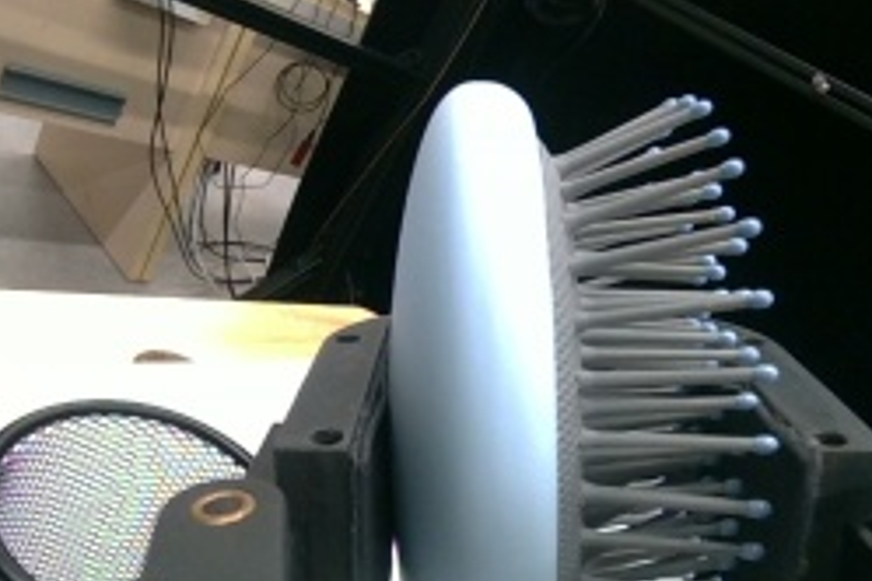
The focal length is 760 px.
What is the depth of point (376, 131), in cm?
141.8
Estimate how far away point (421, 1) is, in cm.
134.3
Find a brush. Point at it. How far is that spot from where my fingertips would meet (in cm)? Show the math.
Where the fingertips would meet: at (528, 386), depth ≈ 11.4 cm
Brush: at (579, 372), depth ≈ 8.6 cm
Forward = object depth − fingertip depth = 8.6 − 11.4 = -2.8 cm
Right of the fingertips ≈ 0.3 cm
Down from the fingertips ≈ -0.3 cm
Distance = √(forward² + right² + down²) = √((-2.8)² + 0.3² + (-0.3)²) = 2.8 cm
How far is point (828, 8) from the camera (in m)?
1.13
